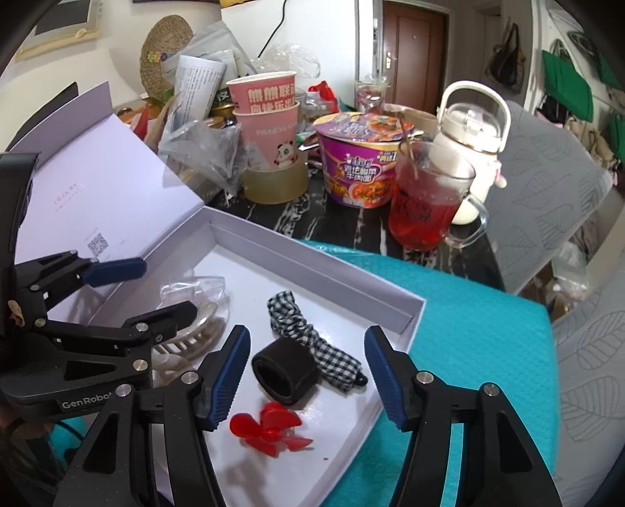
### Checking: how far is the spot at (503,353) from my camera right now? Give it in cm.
I'd estimate 15.5 cm.

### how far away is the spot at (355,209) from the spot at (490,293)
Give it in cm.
~20.3 cm

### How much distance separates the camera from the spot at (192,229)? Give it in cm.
Looks like 22.0 cm.

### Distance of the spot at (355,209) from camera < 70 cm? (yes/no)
yes

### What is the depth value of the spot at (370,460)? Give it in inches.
5.0 in, roughly.

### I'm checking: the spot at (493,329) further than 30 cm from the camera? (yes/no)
no

